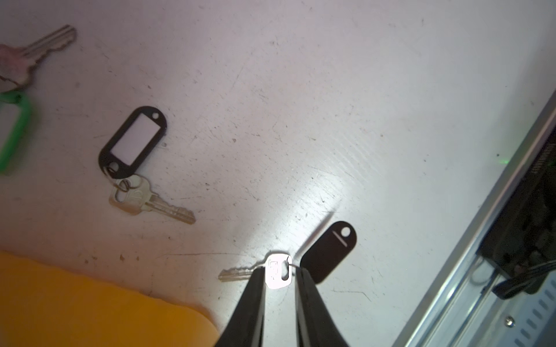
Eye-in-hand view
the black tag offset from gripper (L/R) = 4 centimetres to the right
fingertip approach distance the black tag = 5 centimetres
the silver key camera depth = 15 centimetres
